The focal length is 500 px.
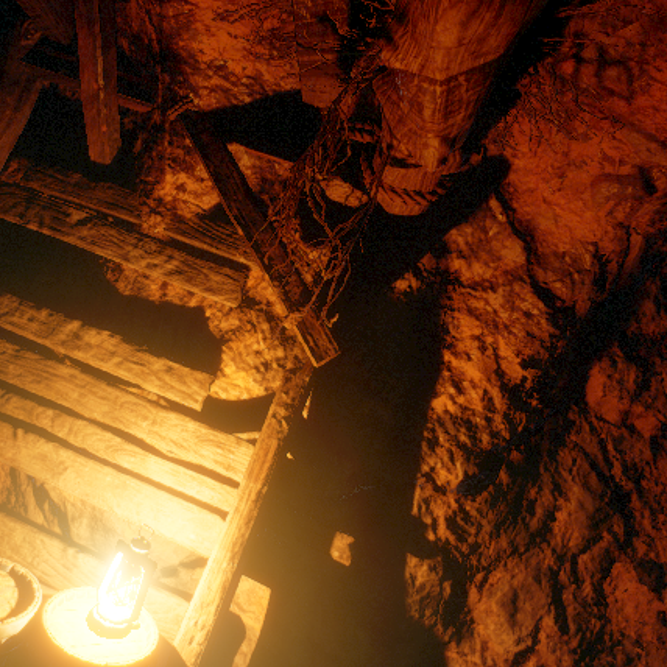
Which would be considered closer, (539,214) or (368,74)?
(368,74)

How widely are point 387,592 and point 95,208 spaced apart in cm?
327

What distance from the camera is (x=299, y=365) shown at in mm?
2994

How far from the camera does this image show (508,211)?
3.13m

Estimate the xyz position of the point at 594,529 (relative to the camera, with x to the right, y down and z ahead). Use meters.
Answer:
(1.67, 1.24, 3.57)

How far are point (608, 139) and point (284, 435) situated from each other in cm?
233

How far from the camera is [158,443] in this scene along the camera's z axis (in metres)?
3.24

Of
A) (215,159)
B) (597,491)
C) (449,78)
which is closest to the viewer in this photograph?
(449,78)

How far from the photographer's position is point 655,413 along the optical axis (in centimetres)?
353

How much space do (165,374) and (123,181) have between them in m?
1.46

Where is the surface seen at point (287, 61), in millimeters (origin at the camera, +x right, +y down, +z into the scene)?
(-266, -1560, 2685)

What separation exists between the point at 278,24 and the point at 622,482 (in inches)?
140

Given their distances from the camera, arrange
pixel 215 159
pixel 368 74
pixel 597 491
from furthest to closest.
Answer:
pixel 597 491, pixel 215 159, pixel 368 74

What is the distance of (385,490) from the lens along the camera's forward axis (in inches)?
138

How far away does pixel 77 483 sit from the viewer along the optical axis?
10.5ft

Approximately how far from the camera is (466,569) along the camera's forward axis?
11.6 ft

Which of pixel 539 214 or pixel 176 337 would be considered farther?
pixel 176 337

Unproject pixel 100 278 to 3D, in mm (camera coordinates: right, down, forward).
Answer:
(-1701, -410, 3463)

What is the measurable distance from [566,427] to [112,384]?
3.01 meters

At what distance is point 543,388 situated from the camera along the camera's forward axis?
3.39m

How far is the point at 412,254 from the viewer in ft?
10.3

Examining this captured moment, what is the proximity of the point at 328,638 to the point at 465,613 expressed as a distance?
0.93m

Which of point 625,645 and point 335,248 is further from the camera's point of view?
point 625,645
